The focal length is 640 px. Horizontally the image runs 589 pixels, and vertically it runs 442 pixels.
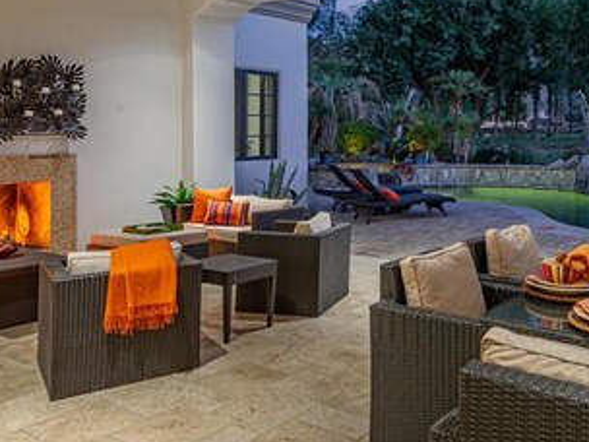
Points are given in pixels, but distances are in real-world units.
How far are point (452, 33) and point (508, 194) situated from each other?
557 centimetres

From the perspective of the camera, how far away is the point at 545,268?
2518mm

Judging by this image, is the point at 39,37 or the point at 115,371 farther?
the point at 39,37

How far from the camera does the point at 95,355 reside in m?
3.76

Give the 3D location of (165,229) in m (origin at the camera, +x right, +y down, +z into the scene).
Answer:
(-1.16, 0.06, 6.35)

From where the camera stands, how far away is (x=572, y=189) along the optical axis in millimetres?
15107

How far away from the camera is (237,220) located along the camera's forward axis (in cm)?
683

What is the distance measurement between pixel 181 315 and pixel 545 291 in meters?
2.21

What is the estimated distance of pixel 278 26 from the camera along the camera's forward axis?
9.97 meters

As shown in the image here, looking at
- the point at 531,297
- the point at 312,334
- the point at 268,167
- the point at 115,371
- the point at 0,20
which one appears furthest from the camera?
the point at 268,167

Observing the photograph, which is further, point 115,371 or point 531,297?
point 115,371

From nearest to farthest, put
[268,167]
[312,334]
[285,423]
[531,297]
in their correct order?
[531,297] < [285,423] < [312,334] < [268,167]

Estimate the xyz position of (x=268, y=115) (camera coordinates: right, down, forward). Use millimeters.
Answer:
(-369, -1653, 10091)

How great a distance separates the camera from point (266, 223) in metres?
6.24

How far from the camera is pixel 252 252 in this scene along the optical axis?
518 cm

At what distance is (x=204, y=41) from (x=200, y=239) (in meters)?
3.17

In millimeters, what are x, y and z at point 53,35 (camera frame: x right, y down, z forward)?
(-2482, -1975, 7231)

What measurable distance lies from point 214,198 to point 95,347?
3.56m

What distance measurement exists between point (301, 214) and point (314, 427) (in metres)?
3.50

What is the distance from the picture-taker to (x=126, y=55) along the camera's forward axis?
25.6 ft

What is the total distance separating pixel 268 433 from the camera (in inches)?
124

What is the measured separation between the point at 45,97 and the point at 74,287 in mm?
4118

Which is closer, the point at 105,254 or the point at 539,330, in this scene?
the point at 539,330
